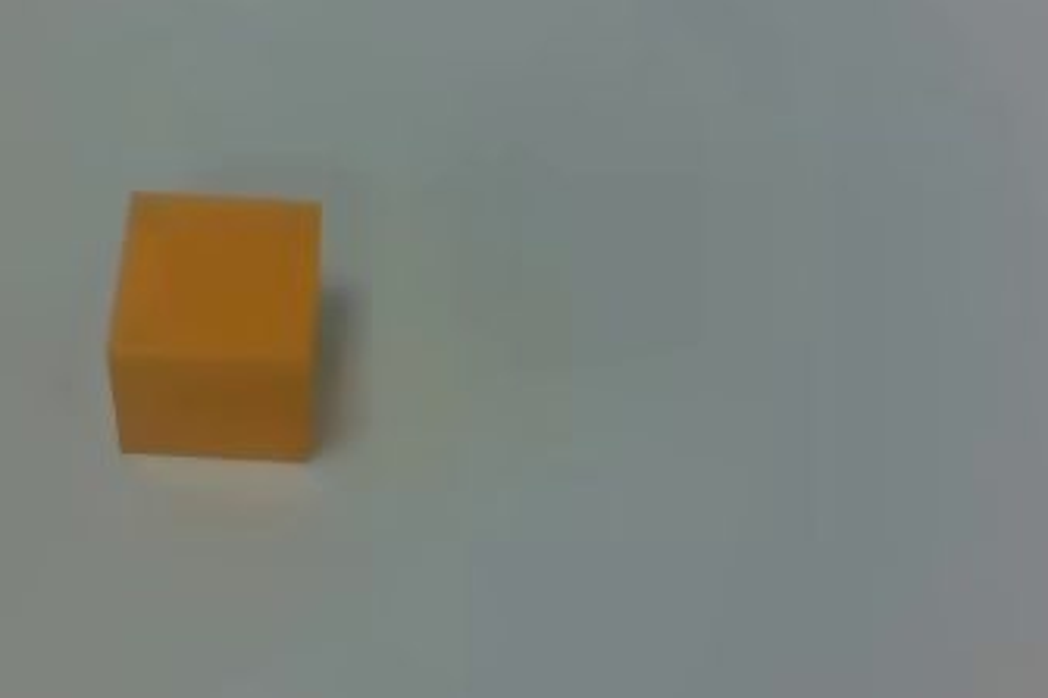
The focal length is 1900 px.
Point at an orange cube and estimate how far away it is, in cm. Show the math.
Location: (217, 323)
Edge pixels: (211, 459), (220, 196)
Apparent size = √((220 − 211)² + (459 − 196)²) = 263 px
Real size ≈ 5.5 cm
Distance = focal length × real size ÷ apparent size = 1900 × 5.5 ÷ 263 = 39.7 cm
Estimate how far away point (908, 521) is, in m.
0.402
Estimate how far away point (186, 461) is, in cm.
40.1
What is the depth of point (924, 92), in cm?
47.6
